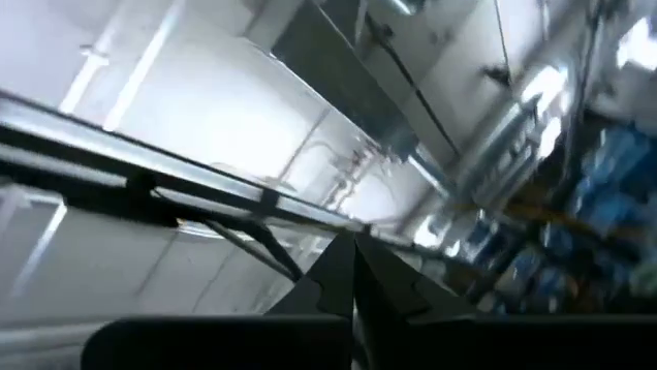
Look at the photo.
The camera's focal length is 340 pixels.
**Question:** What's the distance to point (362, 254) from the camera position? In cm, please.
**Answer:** 8.9 cm

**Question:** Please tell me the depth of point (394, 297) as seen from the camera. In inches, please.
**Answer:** 2.6 in

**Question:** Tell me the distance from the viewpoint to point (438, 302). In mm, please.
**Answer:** 64 mm

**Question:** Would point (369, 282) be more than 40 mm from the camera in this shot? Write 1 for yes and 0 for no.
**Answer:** 1

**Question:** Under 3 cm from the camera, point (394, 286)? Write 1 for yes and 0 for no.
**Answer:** 0

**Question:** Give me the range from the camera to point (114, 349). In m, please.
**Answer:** 0.036 m

